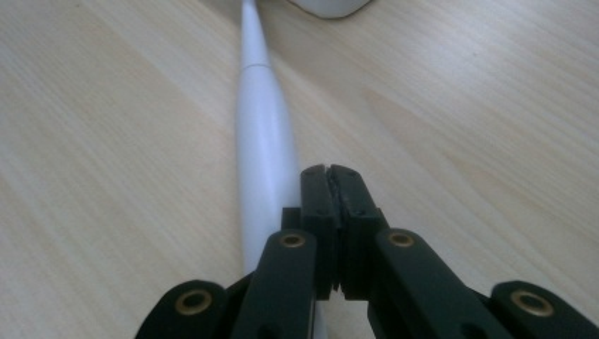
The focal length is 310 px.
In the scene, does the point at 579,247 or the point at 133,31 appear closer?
the point at 579,247

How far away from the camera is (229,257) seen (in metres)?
0.122

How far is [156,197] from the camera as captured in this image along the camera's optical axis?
0.131 m

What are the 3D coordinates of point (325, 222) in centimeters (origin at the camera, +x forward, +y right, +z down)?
(7.6, 0.7, 1.3)

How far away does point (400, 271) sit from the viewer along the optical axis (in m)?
0.060

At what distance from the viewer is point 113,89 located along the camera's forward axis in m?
0.153

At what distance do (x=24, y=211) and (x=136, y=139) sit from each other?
52 millimetres

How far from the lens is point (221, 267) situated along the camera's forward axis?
121mm

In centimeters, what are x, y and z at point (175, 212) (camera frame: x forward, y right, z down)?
(12.9, -5.2, 1.8)

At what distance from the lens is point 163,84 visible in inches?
6.11

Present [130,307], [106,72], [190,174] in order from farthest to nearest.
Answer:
[106,72], [190,174], [130,307]

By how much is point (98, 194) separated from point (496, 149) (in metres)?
0.183

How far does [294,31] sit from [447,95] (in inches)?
3.52

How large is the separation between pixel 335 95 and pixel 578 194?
120mm

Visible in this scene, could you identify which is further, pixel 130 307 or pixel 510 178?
pixel 510 178

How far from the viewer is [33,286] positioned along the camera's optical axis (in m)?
0.116

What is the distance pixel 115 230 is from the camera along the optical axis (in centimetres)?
12.5
